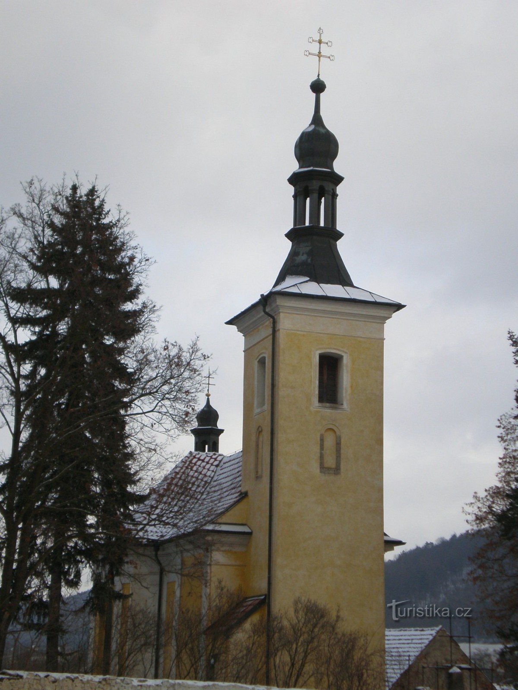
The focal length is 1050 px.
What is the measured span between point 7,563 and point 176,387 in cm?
432

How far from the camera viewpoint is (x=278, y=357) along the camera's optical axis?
26.0 meters

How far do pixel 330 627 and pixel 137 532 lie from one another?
237 inches

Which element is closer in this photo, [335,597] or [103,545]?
[103,545]

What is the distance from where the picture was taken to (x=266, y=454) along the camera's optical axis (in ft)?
85.5

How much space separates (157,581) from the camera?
30062 millimetres

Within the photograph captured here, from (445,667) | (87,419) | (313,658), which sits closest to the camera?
(87,419)

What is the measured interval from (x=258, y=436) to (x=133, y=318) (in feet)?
28.3

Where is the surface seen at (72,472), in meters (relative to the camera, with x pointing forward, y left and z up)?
(18.31, 3.24, -2.23)

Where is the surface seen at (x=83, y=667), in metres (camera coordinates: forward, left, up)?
(20.50, 3.43, -6.30)

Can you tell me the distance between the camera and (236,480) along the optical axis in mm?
28969

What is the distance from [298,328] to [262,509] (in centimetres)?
456

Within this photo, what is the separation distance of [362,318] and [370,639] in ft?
25.9

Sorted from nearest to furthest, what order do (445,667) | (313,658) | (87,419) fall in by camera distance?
(87,419)
(313,658)
(445,667)

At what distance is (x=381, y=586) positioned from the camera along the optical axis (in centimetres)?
2522

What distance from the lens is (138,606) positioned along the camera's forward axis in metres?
29.8

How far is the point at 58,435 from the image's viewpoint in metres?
17.5

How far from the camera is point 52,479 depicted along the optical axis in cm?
1727

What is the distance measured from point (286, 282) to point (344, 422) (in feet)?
12.8

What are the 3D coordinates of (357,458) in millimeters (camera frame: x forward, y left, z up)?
(25969, -2434, -2797)

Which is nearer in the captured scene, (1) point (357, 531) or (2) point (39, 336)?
(2) point (39, 336)

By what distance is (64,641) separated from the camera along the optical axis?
63.6ft

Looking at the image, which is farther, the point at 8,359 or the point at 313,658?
the point at 313,658
